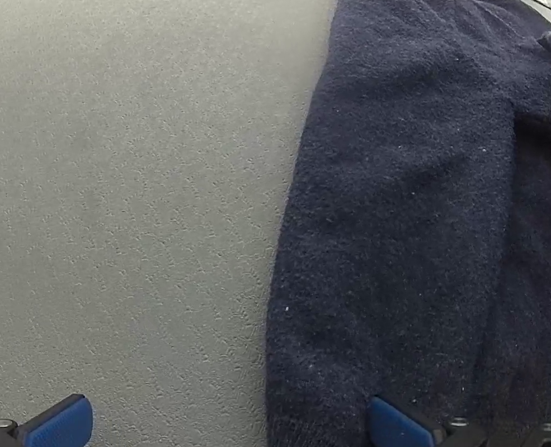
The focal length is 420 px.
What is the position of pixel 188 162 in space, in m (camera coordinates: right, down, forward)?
(-0.045, -0.033, 0.218)

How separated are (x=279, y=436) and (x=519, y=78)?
0.287m

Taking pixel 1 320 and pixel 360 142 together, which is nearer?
pixel 1 320

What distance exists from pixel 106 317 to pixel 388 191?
0.139 metres

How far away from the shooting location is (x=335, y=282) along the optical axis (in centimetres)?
16.4

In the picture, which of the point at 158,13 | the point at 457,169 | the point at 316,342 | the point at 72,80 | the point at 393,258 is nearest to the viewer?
the point at 316,342

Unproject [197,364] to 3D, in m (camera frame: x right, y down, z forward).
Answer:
(-0.032, 0.057, 0.161)

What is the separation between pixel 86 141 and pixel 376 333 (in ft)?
0.611

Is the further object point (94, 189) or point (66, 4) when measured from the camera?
point (66, 4)

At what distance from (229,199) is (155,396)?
0.329ft

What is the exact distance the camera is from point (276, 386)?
0.467 ft

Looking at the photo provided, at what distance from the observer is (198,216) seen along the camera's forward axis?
0.655 ft

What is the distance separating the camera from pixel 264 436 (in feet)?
0.482

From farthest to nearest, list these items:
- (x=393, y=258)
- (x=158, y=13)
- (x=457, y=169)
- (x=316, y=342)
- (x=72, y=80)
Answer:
(x=158, y=13) → (x=72, y=80) → (x=457, y=169) → (x=393, y=258) → (x=316, y=342)

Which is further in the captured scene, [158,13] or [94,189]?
[158,13]

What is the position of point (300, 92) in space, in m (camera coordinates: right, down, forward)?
(0.017, -0.083, 0.255)

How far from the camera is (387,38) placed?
10.31 inches

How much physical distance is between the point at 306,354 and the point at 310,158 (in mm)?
96

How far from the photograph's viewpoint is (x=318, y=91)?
0.228 meters

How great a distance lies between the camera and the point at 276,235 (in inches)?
7.76

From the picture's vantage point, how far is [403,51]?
25.0 cm

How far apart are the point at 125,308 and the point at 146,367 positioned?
29 millimetres

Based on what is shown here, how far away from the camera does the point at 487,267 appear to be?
0.557 feet
